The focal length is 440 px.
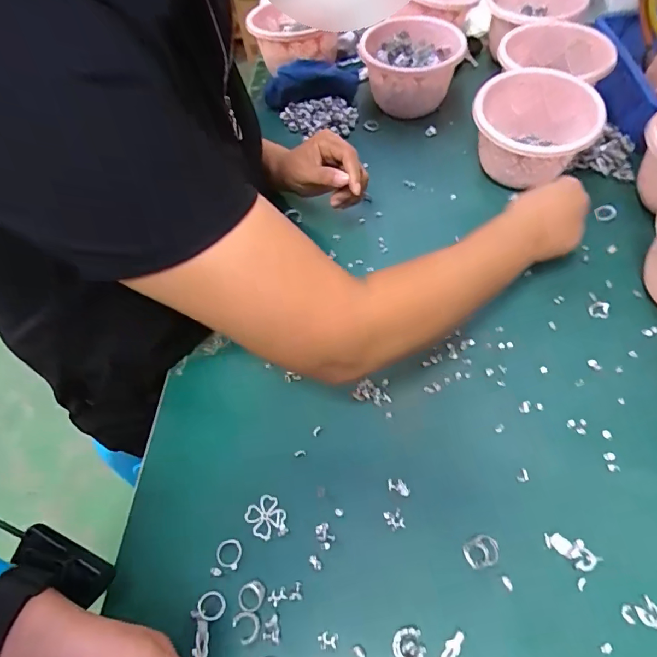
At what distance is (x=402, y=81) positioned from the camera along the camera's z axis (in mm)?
630

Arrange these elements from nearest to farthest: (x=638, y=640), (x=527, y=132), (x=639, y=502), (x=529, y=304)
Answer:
(x=638, y=640)
(x=639, y=502)
(x=529, y=304)
(x=527, y=132)

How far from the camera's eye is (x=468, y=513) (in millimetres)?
372

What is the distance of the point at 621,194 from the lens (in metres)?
0.565

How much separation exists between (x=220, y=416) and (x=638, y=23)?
799 millimetres

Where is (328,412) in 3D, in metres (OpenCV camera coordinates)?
(0.001, 0.087, 0.442)

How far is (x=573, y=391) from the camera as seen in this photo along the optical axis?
430 mm

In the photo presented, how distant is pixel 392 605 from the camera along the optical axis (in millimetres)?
336

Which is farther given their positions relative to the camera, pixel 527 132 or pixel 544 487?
pixel 527 132

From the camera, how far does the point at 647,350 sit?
1.461 feet

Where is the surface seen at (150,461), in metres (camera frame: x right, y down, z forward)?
(-0.171, 0.129, 0.419)

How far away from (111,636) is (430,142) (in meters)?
0.674

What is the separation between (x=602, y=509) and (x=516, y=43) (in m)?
0.614

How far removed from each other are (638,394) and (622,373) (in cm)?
2.6

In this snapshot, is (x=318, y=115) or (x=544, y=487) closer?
(x=544, y=487)

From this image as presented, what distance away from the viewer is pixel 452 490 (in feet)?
1.273

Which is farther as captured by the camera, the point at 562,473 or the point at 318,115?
the point at 318,115

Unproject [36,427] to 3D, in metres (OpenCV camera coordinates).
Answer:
(-0.866, 0.298, 1.318)

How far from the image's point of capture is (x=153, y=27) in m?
0.283

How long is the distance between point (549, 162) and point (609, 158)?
13.3cm

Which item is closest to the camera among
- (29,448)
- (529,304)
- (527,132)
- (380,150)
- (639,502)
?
(639,502)

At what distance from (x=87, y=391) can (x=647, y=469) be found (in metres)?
0.580

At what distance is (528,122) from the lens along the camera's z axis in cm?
59.4
